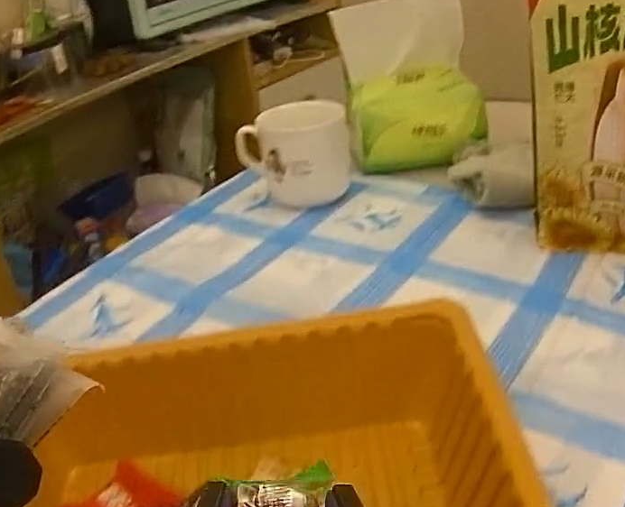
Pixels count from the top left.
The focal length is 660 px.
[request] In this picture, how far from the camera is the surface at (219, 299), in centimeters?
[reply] Its depth is about 51.8 cm.
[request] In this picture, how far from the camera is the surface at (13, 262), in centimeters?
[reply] Its depth is about 101.0 cm.
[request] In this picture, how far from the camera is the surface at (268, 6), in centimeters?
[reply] Its depth is about 137.2 cm.
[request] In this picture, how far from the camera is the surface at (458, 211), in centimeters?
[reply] Its depth is about 59.5 cm.
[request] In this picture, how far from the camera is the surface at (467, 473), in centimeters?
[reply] Its depth is about 30.6 cm.
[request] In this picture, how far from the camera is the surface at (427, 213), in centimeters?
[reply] Its depth is about 59.8 cm.
